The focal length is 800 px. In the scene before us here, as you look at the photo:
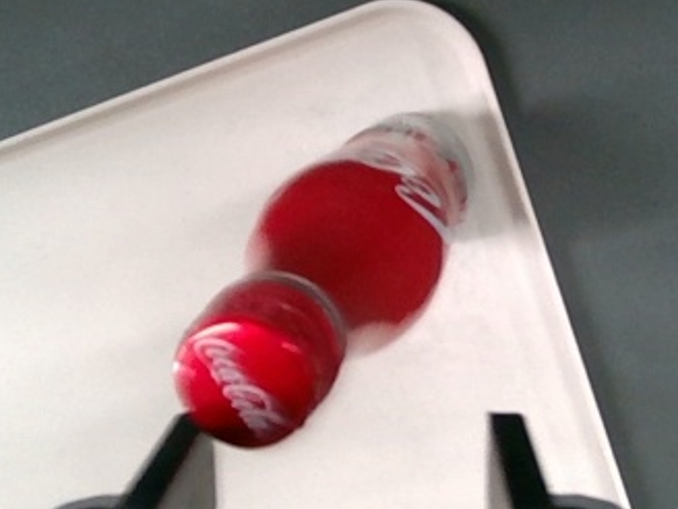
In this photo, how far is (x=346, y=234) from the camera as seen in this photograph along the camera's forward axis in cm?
19.3

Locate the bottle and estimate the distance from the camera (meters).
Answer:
[340, 259], 0.188 meters

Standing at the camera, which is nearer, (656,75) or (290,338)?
(290,338)

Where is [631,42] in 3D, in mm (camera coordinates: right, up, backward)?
(105, 76, -275)

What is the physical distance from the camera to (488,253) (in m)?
0.31

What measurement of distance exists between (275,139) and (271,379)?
186mm

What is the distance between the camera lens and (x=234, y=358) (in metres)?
0.14

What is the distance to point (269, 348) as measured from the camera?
5.54 inches

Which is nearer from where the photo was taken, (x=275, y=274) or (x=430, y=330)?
(x=275, y=274)

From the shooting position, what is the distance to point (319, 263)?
0.604 ft

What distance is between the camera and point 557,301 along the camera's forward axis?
1.011 feet

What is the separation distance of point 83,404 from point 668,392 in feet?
0.82

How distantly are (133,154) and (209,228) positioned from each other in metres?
0.04

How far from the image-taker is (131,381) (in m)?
0.36

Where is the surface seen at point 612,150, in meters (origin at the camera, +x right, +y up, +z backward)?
(0.102, 0.039, -0.288)

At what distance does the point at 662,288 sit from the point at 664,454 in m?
0.07

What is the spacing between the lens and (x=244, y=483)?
366mm

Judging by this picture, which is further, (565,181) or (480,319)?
(480,319)
